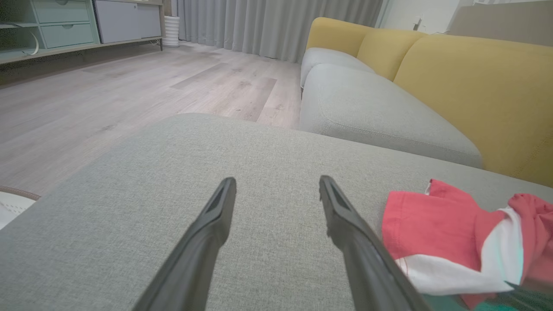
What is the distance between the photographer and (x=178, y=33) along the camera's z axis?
2.813 meters

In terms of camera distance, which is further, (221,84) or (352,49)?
(352,49)

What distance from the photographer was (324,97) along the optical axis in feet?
2.643

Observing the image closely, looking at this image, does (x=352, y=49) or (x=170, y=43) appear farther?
(x=170, y=43)

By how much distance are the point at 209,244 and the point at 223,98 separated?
5.307 ft

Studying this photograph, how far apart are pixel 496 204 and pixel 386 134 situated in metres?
0.346

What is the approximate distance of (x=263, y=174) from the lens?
0.293 m

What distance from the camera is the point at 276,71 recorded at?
2640 millimetres

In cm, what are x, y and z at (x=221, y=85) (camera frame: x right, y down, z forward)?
(-46.8, -68.9, 181.6)

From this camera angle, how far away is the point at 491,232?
207 millimetres

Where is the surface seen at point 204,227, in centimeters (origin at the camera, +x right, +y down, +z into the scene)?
(-2.5, 2.2, 7.5)

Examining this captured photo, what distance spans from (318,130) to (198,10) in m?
3.651

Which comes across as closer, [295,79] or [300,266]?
[300,266]

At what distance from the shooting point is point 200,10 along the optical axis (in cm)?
318.1

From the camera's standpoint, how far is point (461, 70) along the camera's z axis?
0.869 meters

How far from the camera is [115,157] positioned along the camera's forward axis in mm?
301

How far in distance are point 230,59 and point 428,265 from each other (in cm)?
309.5
